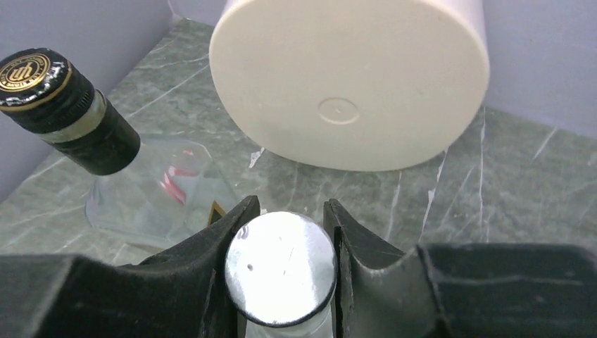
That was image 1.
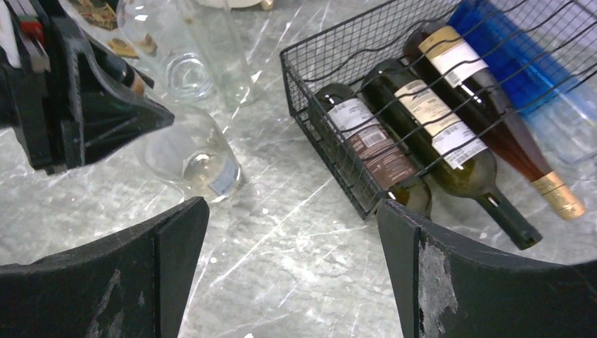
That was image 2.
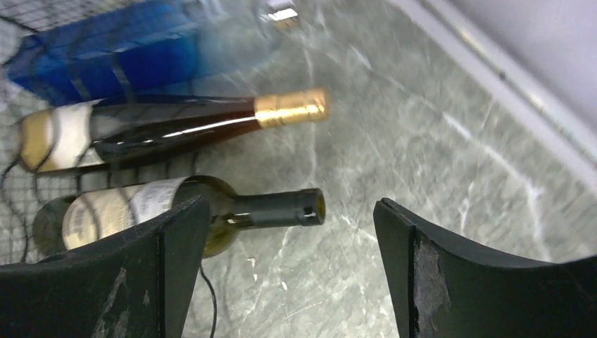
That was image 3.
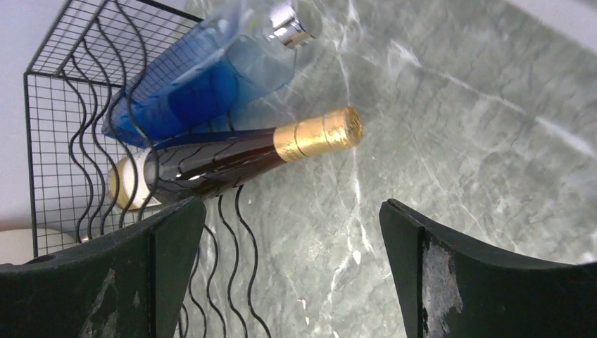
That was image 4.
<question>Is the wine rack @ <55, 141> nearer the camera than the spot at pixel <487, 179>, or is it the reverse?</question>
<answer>The spot at pixel <487, 179></answer>
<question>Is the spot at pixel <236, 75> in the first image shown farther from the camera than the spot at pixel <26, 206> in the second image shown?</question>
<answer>No</answer>
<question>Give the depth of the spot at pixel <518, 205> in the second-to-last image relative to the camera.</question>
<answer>Roughly 25.3 centimeters</answer>
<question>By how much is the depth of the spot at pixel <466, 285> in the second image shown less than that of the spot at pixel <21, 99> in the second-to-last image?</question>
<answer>34.6 centimeters</answer>
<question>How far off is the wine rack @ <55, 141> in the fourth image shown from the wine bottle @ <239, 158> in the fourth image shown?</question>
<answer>Roughly 37.3 centimeters</answer>
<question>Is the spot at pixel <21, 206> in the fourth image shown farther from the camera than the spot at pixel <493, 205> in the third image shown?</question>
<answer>Yes</answer>
